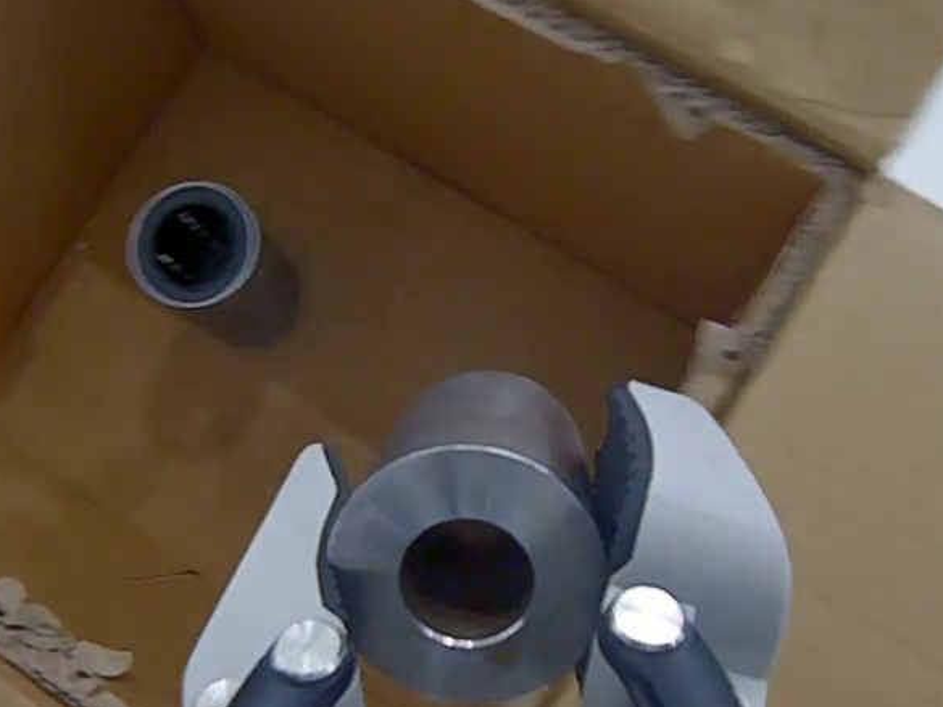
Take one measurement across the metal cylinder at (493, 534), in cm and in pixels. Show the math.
Real size ≈ 3.6 cm
Endpoints: (326, 566), (593, 516)
Apparent size = √((593 - 326)² + (566 - 516)²) = 272 px
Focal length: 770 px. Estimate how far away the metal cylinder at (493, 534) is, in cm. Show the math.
Depth = focal length × real size / apparent size = 770 × 3.6 / 272 = 10.2 cm
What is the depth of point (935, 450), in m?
0.190
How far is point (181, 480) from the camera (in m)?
0.356
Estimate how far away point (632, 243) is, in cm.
31.1
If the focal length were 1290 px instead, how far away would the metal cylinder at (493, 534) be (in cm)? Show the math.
Depth = focal length × real size / apparent size = 1290 × 3.6 / 272 = 17.1 cm
